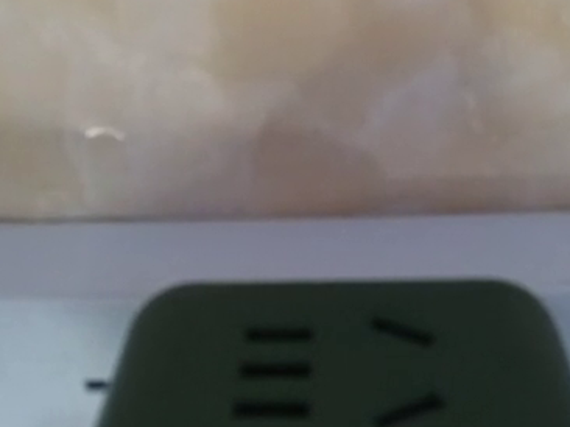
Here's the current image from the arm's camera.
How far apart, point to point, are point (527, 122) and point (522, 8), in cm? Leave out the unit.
1.8
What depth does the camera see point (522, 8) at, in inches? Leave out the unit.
4.3
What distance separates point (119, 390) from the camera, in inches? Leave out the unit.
3.2
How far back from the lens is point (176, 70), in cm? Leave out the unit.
11.4
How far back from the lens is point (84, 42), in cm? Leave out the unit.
11.2
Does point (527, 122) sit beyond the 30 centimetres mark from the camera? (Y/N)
N
